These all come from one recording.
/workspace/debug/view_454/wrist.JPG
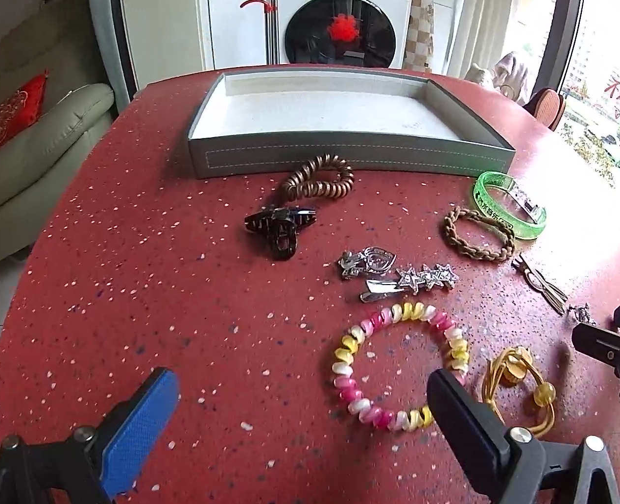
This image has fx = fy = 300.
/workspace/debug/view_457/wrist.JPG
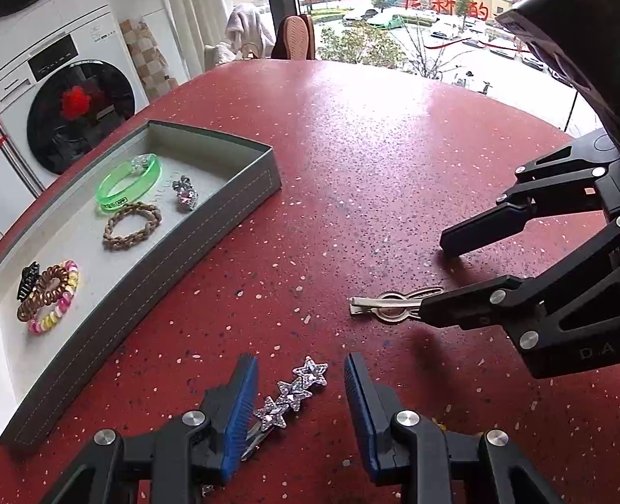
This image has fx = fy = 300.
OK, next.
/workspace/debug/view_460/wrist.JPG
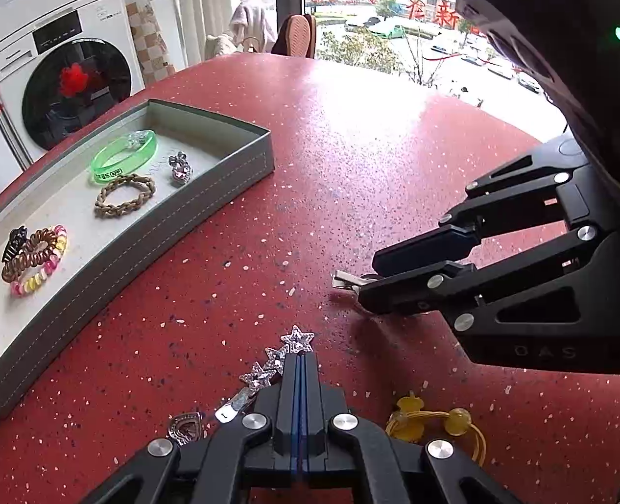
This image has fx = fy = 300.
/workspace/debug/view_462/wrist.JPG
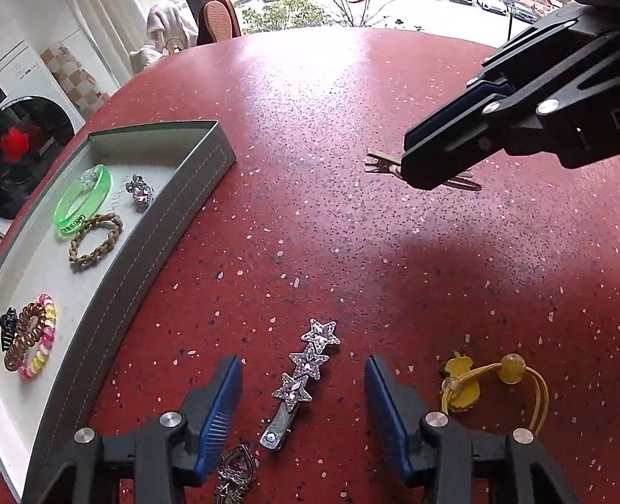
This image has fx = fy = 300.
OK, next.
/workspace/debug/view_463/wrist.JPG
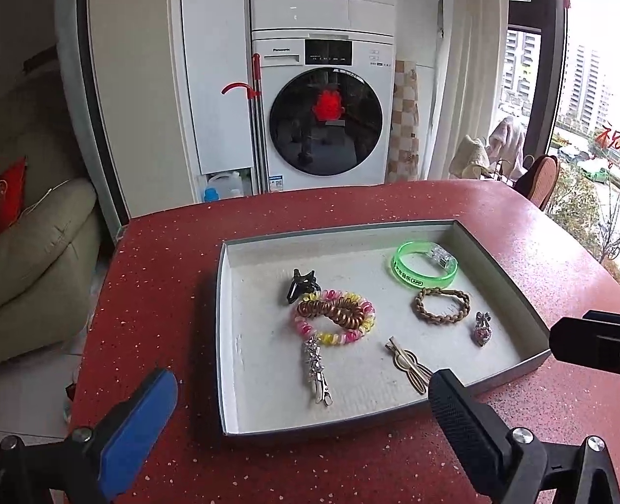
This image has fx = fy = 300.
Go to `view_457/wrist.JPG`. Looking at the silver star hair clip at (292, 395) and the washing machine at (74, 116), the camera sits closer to the silver star hair clip.
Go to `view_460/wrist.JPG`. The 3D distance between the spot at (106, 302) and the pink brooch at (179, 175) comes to 12 centimeters.
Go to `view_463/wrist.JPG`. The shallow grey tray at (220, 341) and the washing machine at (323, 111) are 117 centimeters apart.
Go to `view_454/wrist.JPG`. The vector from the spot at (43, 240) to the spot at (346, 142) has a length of 27 centimeters.
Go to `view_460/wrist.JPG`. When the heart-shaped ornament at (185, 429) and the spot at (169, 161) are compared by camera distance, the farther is the spot at (169, 161).
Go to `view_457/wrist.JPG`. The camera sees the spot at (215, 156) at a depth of 26 centimeters.
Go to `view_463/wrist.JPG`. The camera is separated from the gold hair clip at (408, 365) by 23 centimeters.
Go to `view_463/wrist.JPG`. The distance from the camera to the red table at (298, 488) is 16 centimeters.
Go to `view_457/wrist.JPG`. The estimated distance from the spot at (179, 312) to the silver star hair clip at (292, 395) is 9 centimeters.
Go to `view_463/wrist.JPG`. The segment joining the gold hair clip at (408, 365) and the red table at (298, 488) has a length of 13 centimeters.
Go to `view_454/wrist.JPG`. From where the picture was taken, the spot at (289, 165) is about 23 centimeters away.
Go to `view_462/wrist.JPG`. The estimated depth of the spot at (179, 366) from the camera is 14 centimeters.
